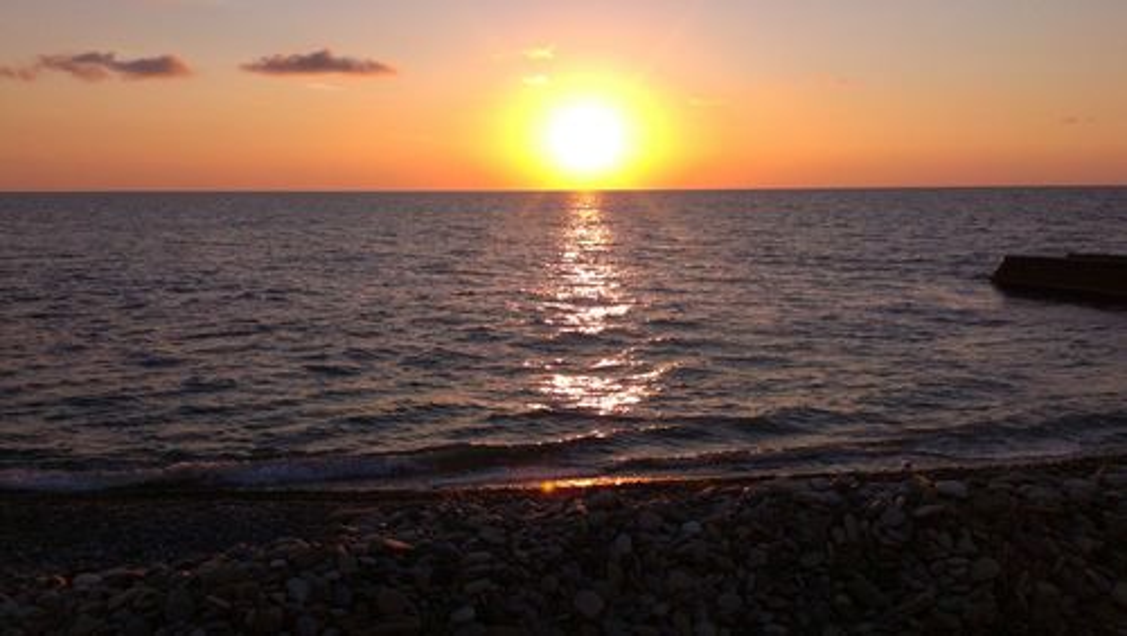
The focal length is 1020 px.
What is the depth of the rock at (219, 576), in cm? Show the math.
Edges: (198, 577), (248, 573)
Actual span ≈ 40.5 cm
Apparent span = √((248 - 198)² + (577 - 573)²) = 50 px
Depth = focal length · actual span / apparent span = 1020 · 40.5 / 50 = 826.2 cm
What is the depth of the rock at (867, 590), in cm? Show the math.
Edges: (849, 578), (884, 606)
Actual span ≈ 35.1 cm
Apparent span = √((884 - 849)² + (606 - 578)²) = 45 px
Depth = focal length · actual span / apparent span = 1020 · 35.1 / 45 = 795.6 cm
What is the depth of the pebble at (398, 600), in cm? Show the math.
Edges: (375, 602), (412, 602)
Actual span ≈ 29.0 cm
Apparent span = 412 - 375 = 37 px
Depth = focal length · actual span / apparent span = 1020 · 29.0 / 37 = 799.5 cm
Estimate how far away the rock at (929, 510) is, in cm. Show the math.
Edges: (912, 514), (946, 507)
Actual span ≈ 29.8 cm
Apparent span = √((946 - 912)² + (514 - 507)²) = 35 px
Depth = focal length · actual span / apparent span = 1020 · 29.8 / 35 = 868.5 cm
